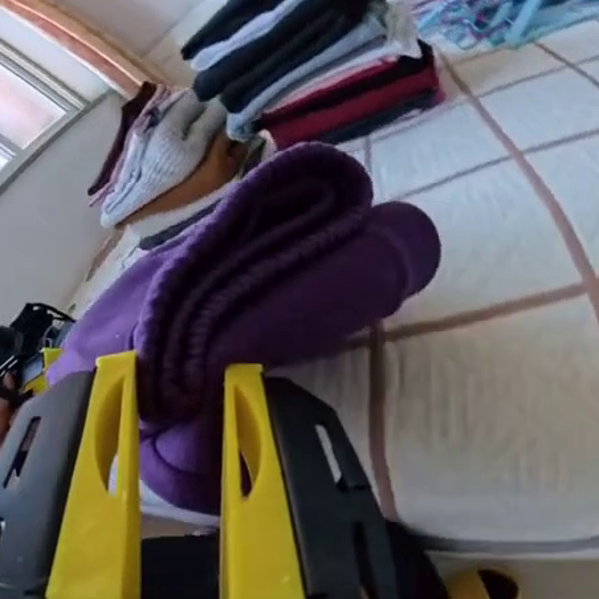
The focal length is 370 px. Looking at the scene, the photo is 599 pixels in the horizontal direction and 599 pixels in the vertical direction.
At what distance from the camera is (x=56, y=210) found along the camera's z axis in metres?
1.349

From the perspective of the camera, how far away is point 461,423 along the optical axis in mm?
251

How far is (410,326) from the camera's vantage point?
0.310m

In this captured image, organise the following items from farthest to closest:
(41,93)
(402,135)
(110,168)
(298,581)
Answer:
(41,93) → (110,168) → (402,135) → (298,581)

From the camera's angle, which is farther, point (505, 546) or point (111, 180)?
point (111, 180)

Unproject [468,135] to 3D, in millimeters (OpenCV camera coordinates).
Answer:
(219, -212, 454)

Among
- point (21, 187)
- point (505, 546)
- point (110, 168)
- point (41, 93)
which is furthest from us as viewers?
point (41, 93)

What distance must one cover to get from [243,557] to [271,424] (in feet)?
0.123

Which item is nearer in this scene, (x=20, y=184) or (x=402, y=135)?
(x=402, y=135)

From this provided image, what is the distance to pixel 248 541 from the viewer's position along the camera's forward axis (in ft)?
0.197

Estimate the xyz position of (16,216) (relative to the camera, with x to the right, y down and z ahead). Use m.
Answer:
(-1.058, -0.403, 1.202)

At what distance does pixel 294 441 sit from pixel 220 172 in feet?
2.353

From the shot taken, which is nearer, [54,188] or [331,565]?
[331,565]

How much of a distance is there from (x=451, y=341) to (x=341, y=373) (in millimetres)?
92

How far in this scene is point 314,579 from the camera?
5.6cm

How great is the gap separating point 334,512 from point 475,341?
24.2 cm

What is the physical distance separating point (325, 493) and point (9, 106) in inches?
93.06

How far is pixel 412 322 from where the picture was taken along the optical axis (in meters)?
0.313

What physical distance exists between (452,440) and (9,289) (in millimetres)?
1426

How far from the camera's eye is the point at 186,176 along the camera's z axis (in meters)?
0.736

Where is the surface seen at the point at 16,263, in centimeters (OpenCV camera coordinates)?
(-102.1, -20.3, 114.6)

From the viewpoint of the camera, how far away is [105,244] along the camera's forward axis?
1403 millimetres

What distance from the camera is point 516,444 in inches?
8.96
